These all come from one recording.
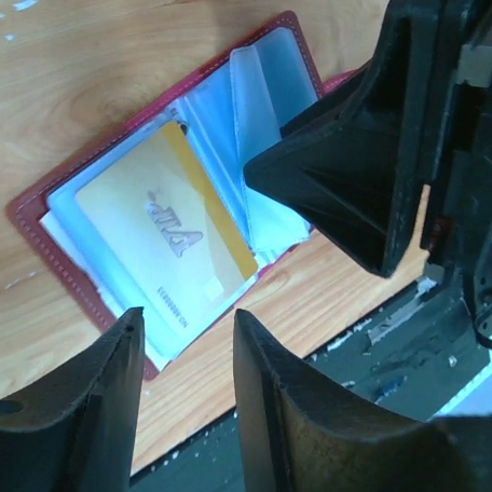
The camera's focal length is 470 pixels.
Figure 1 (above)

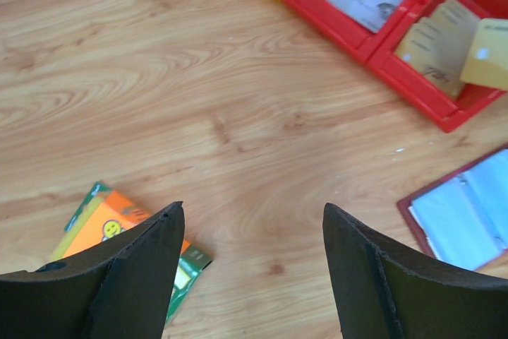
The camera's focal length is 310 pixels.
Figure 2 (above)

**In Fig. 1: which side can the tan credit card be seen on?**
Left.

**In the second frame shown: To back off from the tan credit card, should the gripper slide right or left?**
Left.

